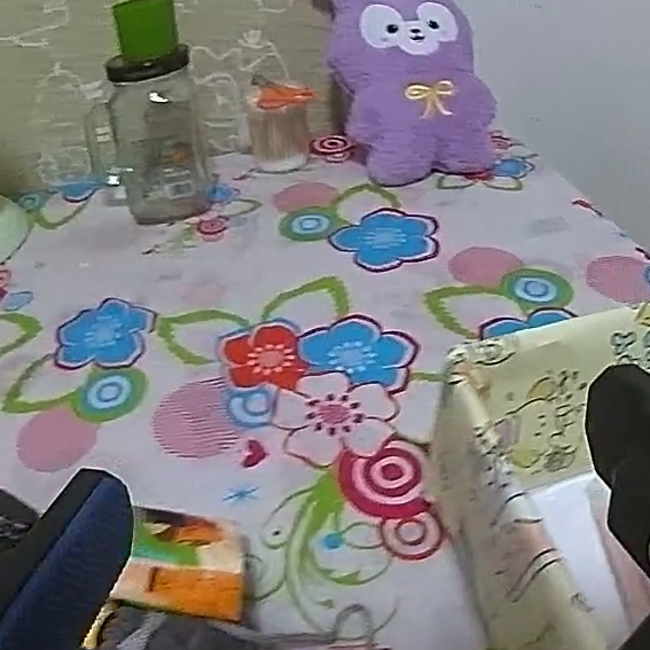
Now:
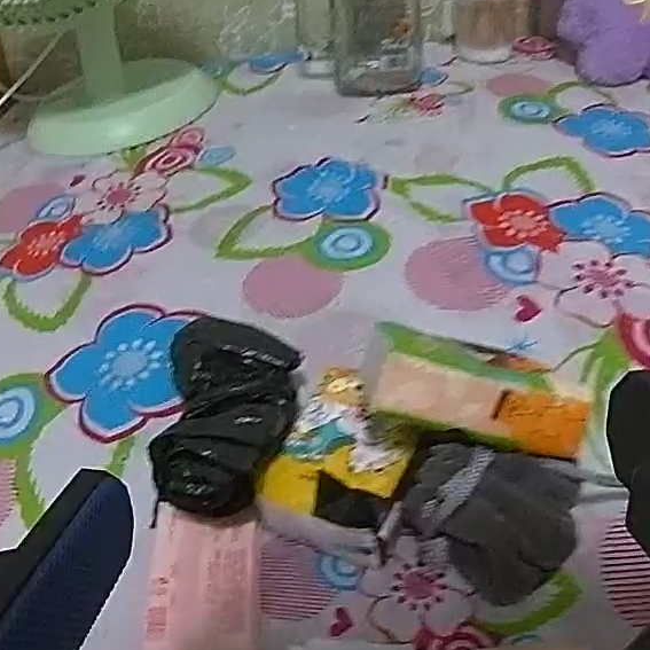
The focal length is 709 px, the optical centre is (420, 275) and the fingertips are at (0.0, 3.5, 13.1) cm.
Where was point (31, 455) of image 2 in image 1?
out of view
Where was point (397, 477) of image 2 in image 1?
[96, 632]
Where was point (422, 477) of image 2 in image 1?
[108, 635]
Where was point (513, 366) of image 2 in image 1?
[178, 538]
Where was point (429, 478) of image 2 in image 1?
[112, 637]
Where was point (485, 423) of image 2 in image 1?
[142, 595]
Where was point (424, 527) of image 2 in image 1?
out of view
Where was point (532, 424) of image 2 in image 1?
[187, 594]
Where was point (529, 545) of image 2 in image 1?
out of view
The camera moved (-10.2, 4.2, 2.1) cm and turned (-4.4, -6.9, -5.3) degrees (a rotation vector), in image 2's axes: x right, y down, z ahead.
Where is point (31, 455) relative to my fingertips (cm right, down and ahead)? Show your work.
Same point in image 1: out of view, so can't triangulate
Depth ≈ 27.1 cm
Right of the camera ≈ -17.1 cm
Down from the camera ≈ 7.9 cm
Offset = (right, down, depth) - fingertips = (-17.1, 7.9, 27.1) - (0.0, 3.5, 13.1) = (-17.1, 4.4, 14.0) cm
Between the fingers? no
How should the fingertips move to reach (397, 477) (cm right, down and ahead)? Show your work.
Same point in image 1: (96, 632)
Lens distortion: too large to triangulate
Depth ≈ 23.9 cm
Right of the camera ≈ -0.8 cm
Down from the camera ≈ 7.0 cm
Offset = (right, down, depth) - fingertips = (-0.8, 7.0, 23.9) - (0.0, 3.5, 13.1) = (-0.8, 3.5, 10.8) cm
Between the fingers? no
